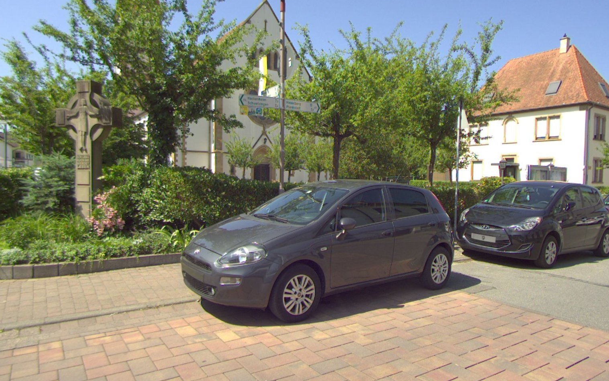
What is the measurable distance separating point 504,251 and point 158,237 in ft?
20.7

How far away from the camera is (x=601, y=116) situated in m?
34.0

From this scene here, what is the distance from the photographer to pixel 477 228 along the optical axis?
25.7 ft

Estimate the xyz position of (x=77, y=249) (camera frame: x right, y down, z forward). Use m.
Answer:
(-3.40, 0.84, 5.85)

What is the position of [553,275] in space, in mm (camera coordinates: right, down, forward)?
(4139, 1353, 6633)

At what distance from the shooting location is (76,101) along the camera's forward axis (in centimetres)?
725

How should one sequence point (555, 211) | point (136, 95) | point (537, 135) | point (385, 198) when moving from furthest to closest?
point (537, 135) → point (555, 211) → point (136, 95) → point (385, 198)

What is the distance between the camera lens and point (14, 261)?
5391mm

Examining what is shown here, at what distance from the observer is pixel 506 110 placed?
36512 mm

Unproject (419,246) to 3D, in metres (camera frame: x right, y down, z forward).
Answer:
(1.57, 0.73, 5.41)

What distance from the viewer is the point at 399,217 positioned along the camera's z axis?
5.35 metres

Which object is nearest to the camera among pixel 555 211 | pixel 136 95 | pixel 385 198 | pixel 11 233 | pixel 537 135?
pixel 385 198

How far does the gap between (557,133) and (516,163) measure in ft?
13.0

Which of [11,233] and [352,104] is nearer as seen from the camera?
[11,233]

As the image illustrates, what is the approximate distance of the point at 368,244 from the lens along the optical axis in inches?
189

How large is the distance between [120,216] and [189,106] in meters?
2.41

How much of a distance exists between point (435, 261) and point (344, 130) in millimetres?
4476

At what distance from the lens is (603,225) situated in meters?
9.14

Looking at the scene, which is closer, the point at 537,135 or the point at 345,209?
the point at 345,209

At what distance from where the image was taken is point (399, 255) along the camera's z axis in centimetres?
515

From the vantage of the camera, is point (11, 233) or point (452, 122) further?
point (452, 122)

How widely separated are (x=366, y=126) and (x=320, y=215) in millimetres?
5816

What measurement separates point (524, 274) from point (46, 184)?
8.80 m
